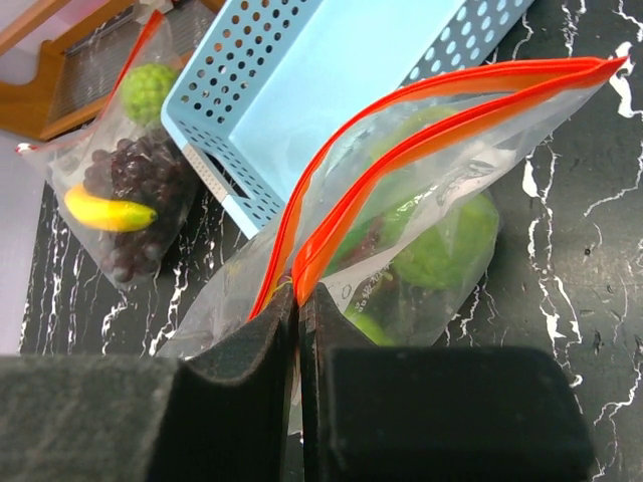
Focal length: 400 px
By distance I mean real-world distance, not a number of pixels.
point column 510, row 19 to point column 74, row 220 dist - 46.7 cm
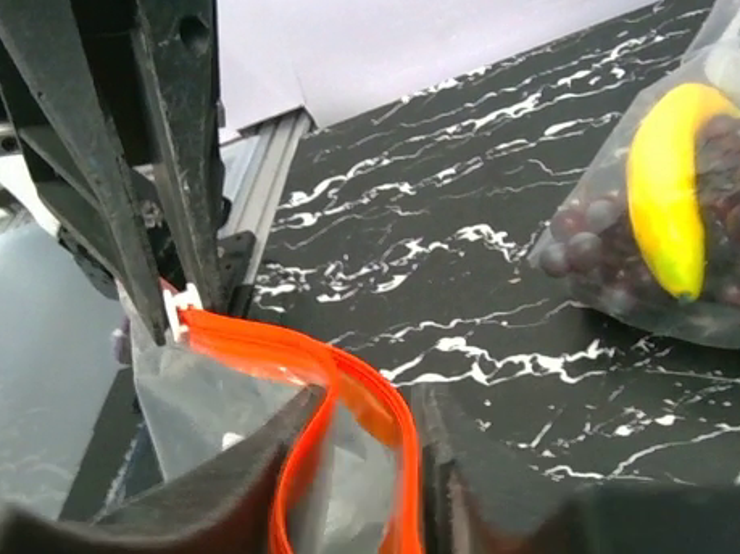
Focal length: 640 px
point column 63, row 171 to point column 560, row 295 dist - 30.8 cm
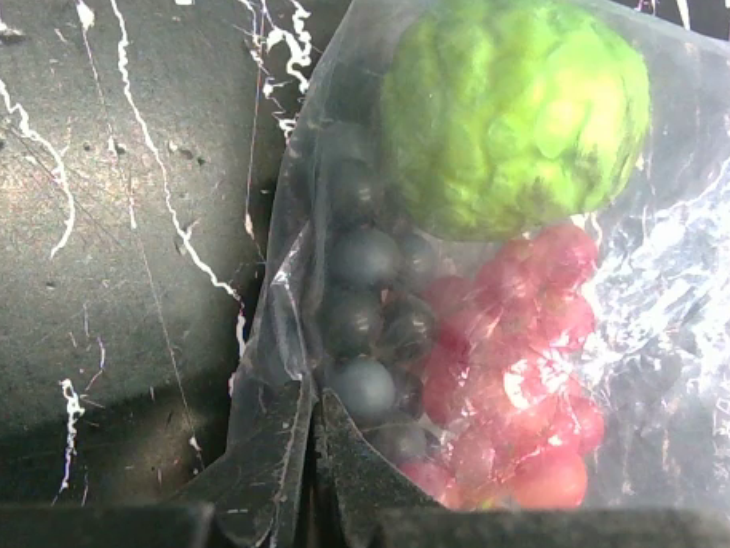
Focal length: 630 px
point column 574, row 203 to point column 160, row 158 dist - 10.5 cm
